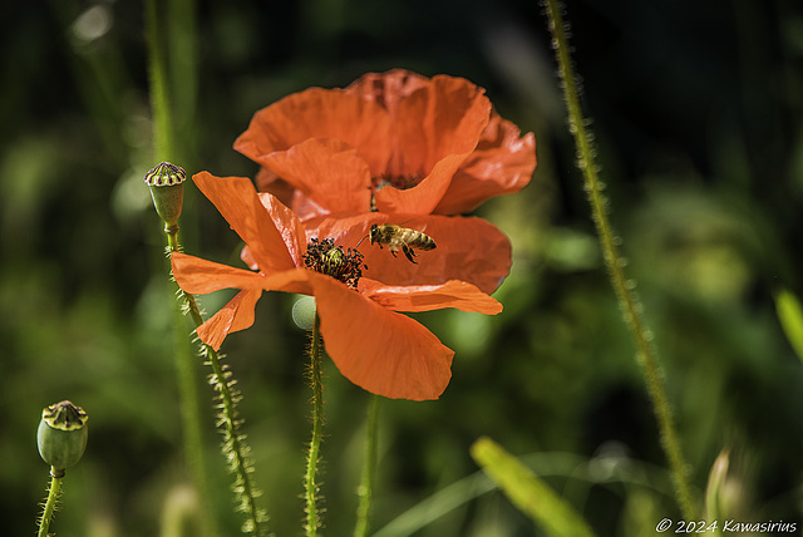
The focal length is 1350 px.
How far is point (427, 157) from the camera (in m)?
0.33
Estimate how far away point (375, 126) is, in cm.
32.5
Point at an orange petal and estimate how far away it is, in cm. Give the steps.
Pixel: (430, 266)
Opposite edges: (308, 233), (508, 261)
Size in pixels = √((508 - 308)² + (261 - 233)²) = 202 px
Real size ≈ 4.5 cm
Depth = focal length · real size / size in pixels = 1350 · 4.5 / 202 = 30.1 cm
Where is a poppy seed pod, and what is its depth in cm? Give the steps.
Pixel: (62, 434)
Opposite edges: (59, 469), (67, 400)
Size in pixels = √((67 - 59)² + (469 - 400)²) = 69 px
Real size ≈ 1.2 cm
Depth = focal length · real size / size in pixels = 1350 · 1.2 / 69 = 23.5 cm
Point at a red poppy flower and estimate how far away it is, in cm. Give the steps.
Pixel: (338, 303)
Opposite edges: (195, 182), (451, 363)
Size in pixels = √((451 - 195)² + (363 - 182)²) = 314 px
Real size ≈ 6.1 cm
Depth = focal length · real size / size in pixels = 1350 · 6.1 / 314 = 26.2 cm
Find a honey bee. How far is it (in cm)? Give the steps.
Pixel: (399, 240)
Opposite edges: (368, 233), (434, 246)
Size in pixels = √((434 - 368)² + (246 - 233)²) = 67 px
Real size ≈ 1.4 cm
Depth = focal length · real size / size in pixels = 1350 · 1.4 / 67 = 28.2 cm
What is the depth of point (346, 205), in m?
0.30
